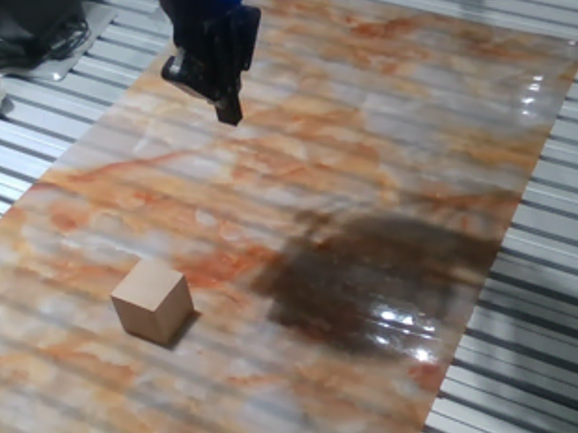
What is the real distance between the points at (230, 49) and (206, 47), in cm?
3.6
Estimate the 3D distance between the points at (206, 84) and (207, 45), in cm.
3.4
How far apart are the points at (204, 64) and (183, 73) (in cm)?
5.4
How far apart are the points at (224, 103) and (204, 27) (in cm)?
8.7
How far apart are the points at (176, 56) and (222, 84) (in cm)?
6.1
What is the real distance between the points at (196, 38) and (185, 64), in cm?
2.5
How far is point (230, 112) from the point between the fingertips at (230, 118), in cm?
2.0
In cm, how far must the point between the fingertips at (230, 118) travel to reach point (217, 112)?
2.3
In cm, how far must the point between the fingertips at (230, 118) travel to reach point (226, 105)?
2.6
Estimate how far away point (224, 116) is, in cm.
82.3
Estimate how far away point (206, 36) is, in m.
0.75
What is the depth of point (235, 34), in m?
0.78
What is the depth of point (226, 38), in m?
0.78
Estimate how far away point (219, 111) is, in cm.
82.1
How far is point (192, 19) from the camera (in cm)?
72.7
